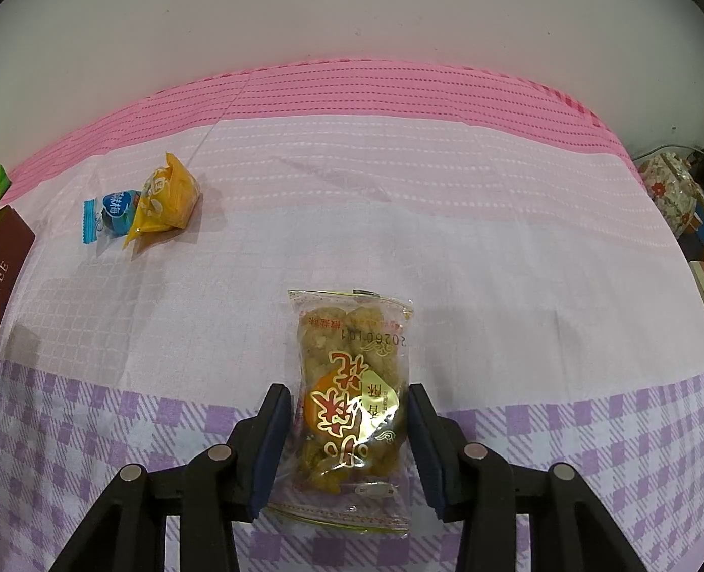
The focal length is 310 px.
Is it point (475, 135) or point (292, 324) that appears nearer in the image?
point (292, 324)

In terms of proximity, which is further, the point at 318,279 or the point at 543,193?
the point at 543,193

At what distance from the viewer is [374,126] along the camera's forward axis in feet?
0.77

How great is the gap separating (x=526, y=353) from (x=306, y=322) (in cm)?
10.7

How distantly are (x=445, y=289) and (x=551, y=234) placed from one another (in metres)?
0.10

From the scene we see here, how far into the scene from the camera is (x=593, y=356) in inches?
5.20

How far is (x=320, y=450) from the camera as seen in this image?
0.10 metres

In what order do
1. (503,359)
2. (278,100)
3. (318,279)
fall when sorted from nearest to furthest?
(503,359) < (318,279) < (278,100)

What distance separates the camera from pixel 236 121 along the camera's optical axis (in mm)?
246

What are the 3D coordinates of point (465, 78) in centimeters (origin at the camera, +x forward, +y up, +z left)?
(29.7, 25.4, -13.6)

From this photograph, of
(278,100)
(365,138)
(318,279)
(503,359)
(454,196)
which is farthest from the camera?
(278,100)

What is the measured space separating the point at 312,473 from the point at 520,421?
0.09m

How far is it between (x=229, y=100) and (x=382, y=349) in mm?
314

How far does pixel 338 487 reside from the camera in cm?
9.3

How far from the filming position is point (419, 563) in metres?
0.08

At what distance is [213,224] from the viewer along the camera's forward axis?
17.5 centimetres

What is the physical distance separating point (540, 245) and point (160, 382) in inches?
9.00

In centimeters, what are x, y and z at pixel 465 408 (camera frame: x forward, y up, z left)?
(12.0, -5.2, -4.9)

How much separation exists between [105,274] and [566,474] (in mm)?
249

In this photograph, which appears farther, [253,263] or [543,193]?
[543,193]

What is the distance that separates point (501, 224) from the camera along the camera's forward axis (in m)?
0.18

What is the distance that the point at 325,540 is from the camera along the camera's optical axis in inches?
3.55

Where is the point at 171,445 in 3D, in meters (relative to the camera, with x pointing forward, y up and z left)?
(0.107, -0.069, 0.080)
